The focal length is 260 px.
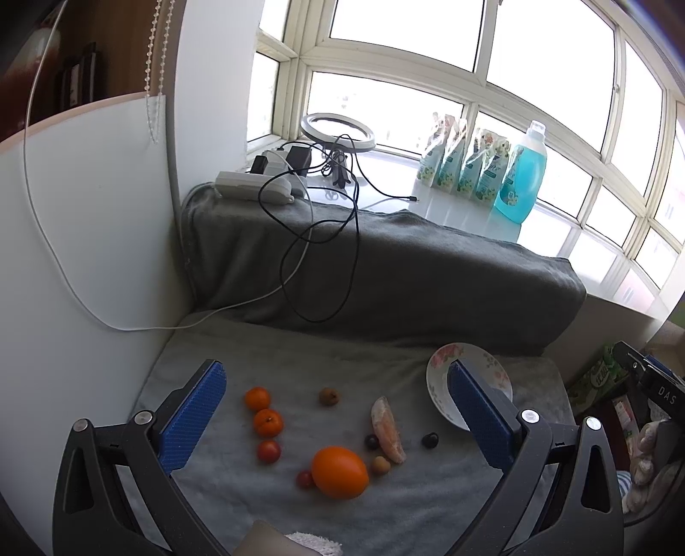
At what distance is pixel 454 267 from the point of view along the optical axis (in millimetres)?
389

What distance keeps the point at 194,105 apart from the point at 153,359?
1.418 ft

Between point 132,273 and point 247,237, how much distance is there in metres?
0.189

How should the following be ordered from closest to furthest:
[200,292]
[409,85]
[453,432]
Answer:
[453,432] < [200,292] < [409,85]

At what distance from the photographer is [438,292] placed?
42.1cm

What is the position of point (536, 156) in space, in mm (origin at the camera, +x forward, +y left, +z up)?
(503, -544, 350)

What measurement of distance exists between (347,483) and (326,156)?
0.668 meters

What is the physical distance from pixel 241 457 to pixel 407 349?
34.1 centimetres

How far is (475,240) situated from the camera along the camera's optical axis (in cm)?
42.9

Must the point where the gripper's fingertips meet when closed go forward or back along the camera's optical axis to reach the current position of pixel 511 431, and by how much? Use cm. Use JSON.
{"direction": "back", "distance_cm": 7.2}

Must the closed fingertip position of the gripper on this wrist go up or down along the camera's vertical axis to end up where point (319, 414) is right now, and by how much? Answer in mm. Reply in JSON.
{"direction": "down", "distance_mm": 157}

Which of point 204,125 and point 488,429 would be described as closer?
point 488,429

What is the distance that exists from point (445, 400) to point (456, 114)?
108.6 centimetres

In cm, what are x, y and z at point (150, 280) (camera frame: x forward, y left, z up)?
(33.5, 29.2, 0.6)

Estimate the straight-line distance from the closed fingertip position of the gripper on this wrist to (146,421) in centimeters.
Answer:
9.4

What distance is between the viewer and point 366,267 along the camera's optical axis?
40.2 cm

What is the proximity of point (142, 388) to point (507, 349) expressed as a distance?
0.716m

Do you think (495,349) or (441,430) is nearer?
(441,430)

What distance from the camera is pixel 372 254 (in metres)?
0.389

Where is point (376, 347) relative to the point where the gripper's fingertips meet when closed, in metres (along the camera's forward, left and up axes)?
(0.331, -0.071, -0.081)

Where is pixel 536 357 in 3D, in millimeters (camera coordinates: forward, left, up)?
(483, -479, -177)

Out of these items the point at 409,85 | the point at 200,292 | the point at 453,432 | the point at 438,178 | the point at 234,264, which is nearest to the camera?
the point at 453,432

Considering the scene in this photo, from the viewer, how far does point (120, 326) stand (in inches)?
10.68

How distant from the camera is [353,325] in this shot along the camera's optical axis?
48.3cm

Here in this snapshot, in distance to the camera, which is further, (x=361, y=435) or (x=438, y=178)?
(x=438, y=178)

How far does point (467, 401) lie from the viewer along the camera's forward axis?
0.087 m

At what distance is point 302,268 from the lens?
41.8cm
